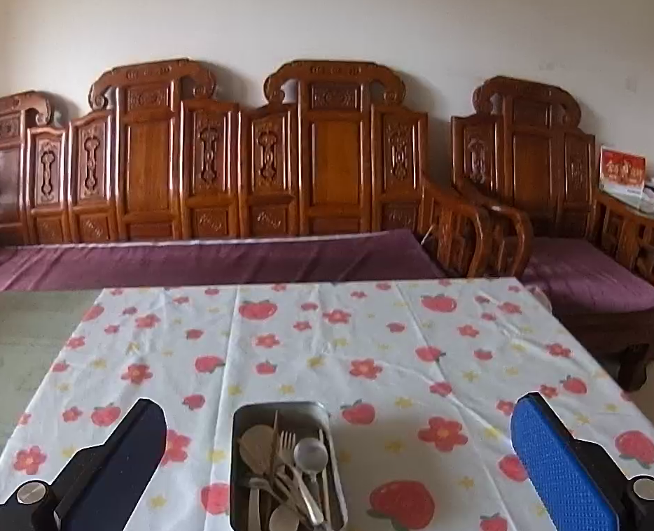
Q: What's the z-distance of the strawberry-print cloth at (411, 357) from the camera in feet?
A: 2.4
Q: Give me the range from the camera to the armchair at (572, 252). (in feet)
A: 4.8
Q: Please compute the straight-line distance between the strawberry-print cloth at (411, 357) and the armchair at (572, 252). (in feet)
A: 3.6
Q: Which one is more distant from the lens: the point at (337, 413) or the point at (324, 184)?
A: point at (324, 184)
